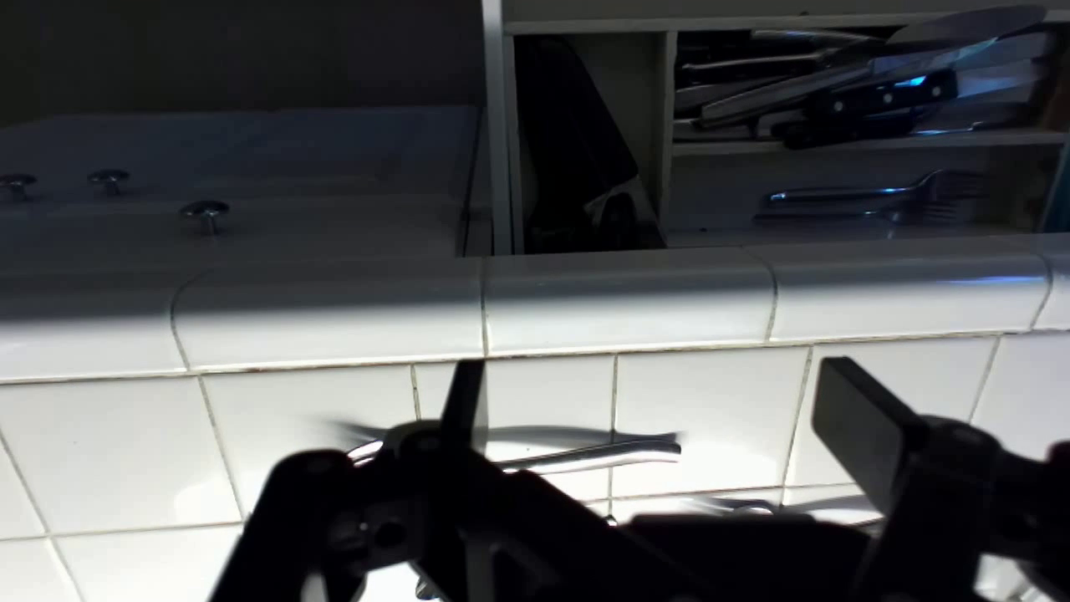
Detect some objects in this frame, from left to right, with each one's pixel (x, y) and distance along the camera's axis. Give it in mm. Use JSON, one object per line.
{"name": "silver metal utensil", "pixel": [649, 450], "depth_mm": 362}
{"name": "silver metal utensil", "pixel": [690, 98], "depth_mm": 427}
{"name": "cutlery tray", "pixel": [705, 187], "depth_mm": 475}
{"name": "black handled utensil", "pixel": [807, 134], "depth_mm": 429}
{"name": "silver metal utensil", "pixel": [815, 58], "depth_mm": 406}
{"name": "silver metal utensil", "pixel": [833, 38], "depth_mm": 406}
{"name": "black handled knife", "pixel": [942, 85], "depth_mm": 430}
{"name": "black handled utensil", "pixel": [943, 85], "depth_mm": 430}
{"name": "silver fork", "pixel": [948, 196], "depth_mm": 493}

